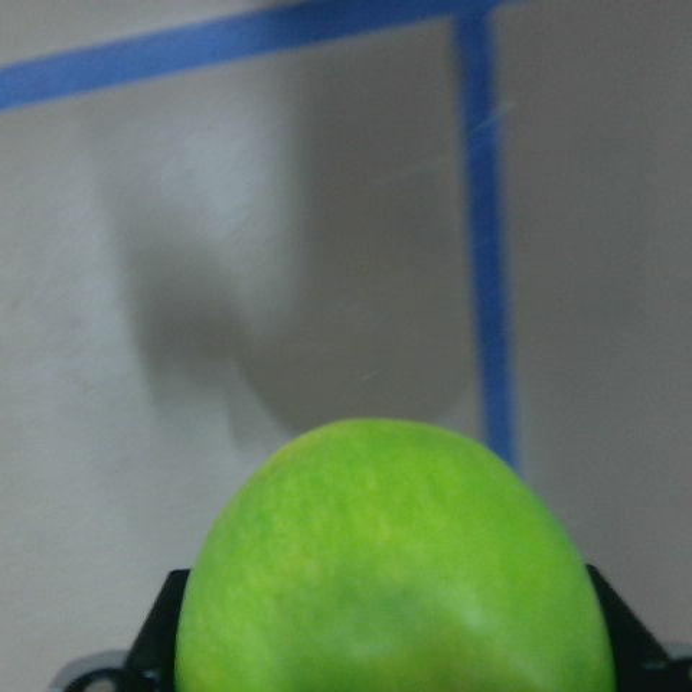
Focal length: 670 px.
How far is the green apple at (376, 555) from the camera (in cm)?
14.5
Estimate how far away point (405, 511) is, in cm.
14.0
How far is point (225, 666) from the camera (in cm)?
11.9
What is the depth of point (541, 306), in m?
0.20
